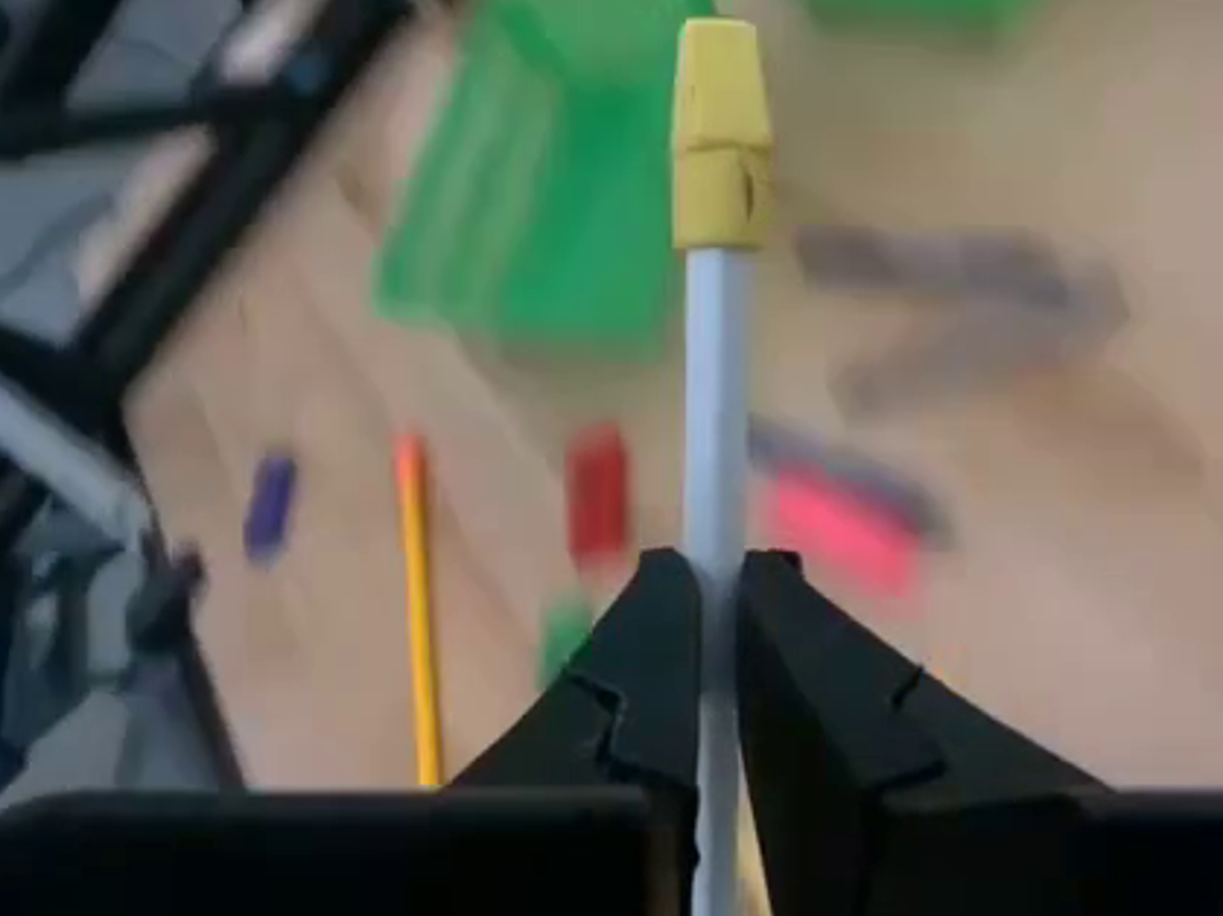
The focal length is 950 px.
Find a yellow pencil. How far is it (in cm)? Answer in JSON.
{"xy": [410, 456], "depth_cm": 40.6}
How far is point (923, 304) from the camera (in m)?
0.299
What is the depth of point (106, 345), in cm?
59.0
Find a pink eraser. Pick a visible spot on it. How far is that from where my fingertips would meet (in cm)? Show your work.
Where the fingertips would meet: at (724, 592), depth ~ 10.9 cm
Pink eraser: at (830, 526), depth ~ 29.0 cm
Forward = object depth - fingertip depth = 29.0 - 10.9 = 18.1 cm
Right of the fingertips ~ 5.0 cm
Down from the fingertips ~ 1.1 cm
Distance = sqrt(forward**2 + right**2 + down**2) = sqrt(18.1**2 + 5.0**2 + 1.1**2) = 18.8 cm
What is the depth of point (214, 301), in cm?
56.2
